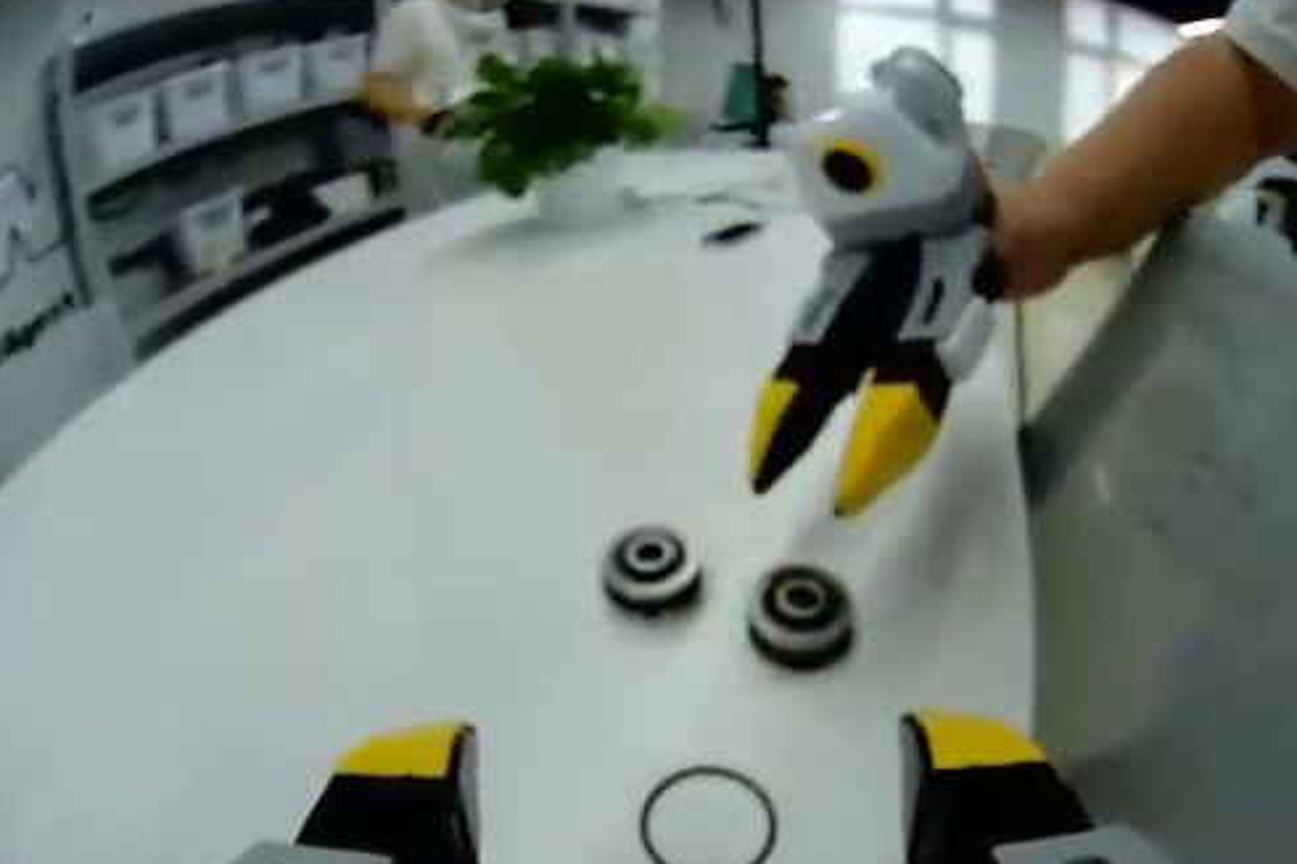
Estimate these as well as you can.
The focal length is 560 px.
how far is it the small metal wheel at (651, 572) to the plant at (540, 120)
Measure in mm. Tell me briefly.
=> Best guess: 725 millimetres.
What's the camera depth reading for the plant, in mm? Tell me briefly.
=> About 675 millimetres.
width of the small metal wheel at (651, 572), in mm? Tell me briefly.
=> My estimate is 39 millimetres.
